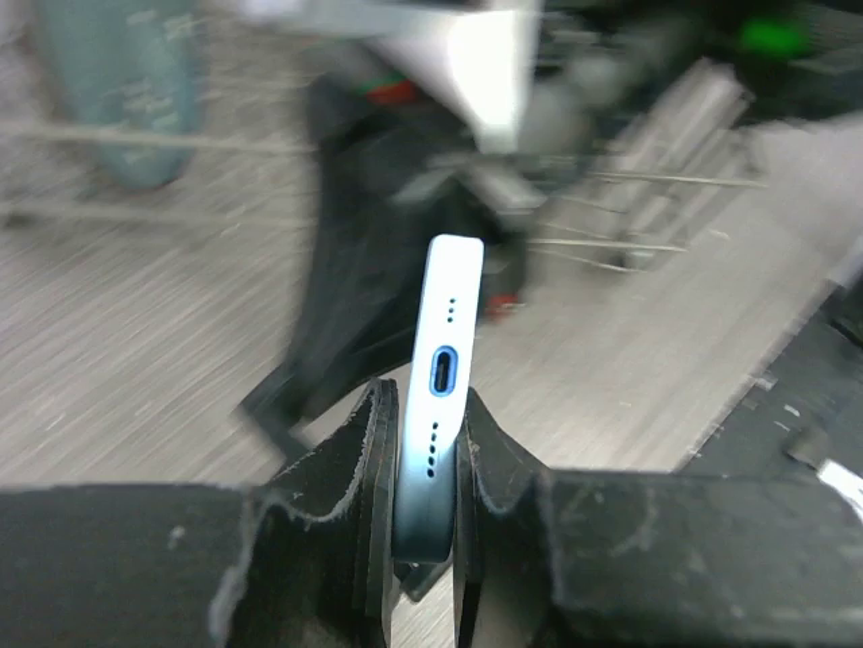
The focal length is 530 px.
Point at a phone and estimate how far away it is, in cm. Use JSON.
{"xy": [424, 512], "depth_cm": 10.1}
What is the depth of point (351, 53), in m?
0.135
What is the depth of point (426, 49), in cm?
12.4
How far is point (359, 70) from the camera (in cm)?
13.4
